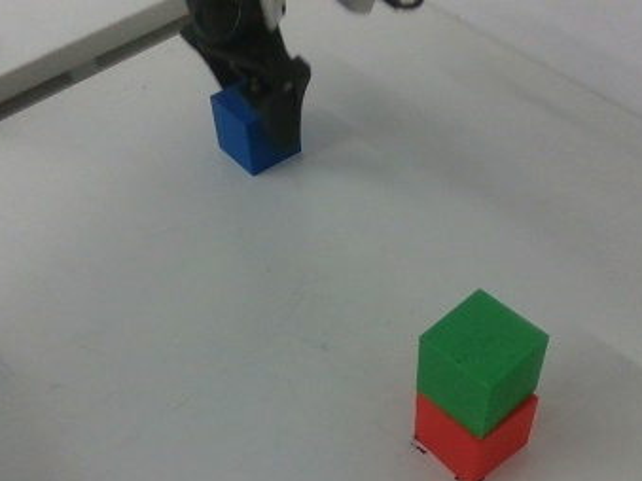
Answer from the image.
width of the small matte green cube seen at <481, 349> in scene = 6.6 centimetres
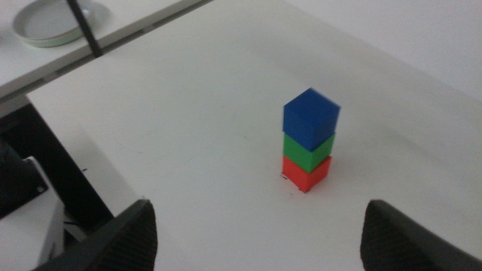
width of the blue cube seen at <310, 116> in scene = 7.0 centimetres
